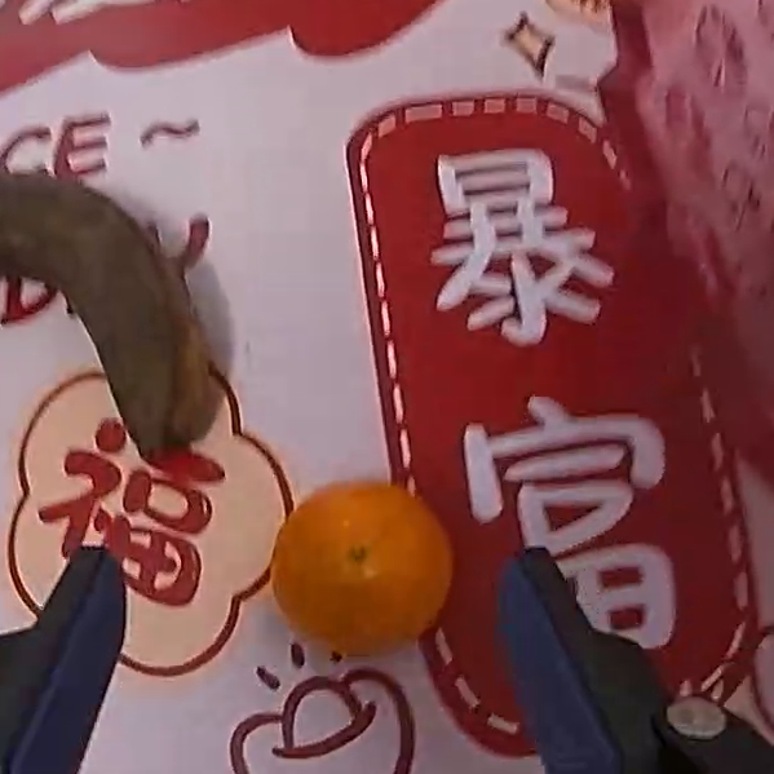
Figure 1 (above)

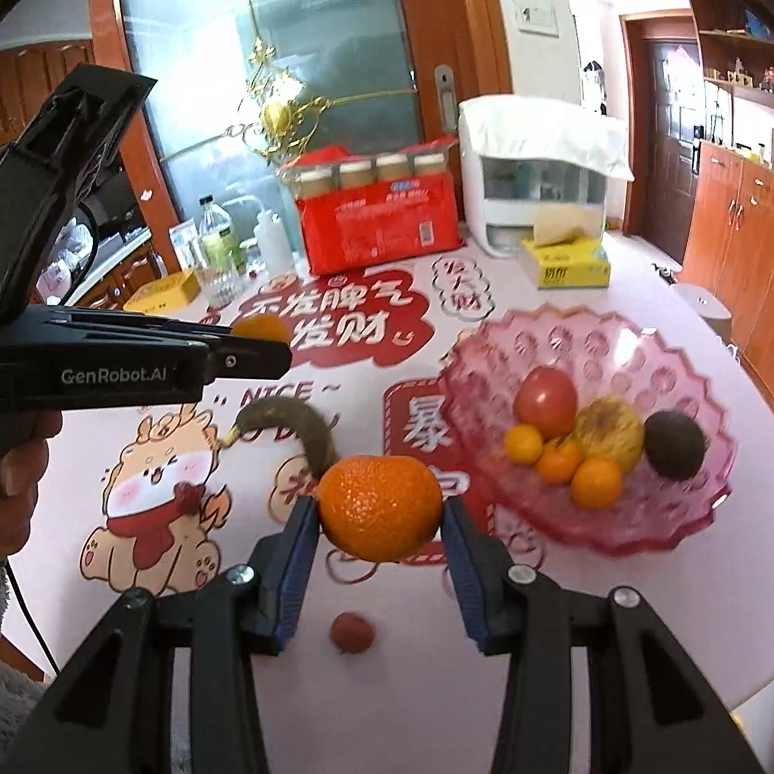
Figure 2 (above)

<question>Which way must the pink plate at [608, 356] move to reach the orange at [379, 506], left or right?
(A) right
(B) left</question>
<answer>(B)</answer>
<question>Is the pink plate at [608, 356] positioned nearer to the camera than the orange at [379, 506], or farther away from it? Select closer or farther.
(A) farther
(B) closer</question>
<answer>(A)</answer>
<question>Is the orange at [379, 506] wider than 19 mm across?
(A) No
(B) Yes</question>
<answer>(B)</answer>
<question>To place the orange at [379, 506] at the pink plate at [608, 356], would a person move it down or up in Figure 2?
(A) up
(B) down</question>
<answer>(A)</answer>
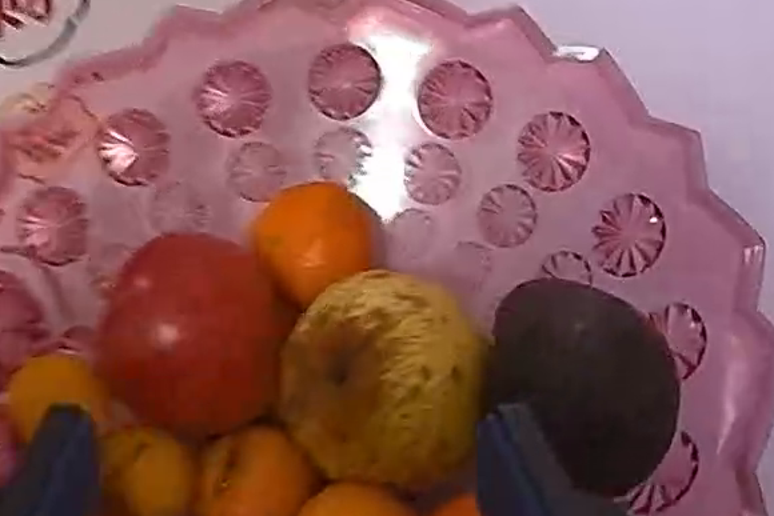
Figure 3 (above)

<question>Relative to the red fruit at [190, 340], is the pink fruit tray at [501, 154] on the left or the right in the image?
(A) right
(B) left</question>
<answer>(A)</answer>
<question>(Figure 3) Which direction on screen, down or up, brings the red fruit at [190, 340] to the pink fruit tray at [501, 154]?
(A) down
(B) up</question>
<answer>(B)</answer>
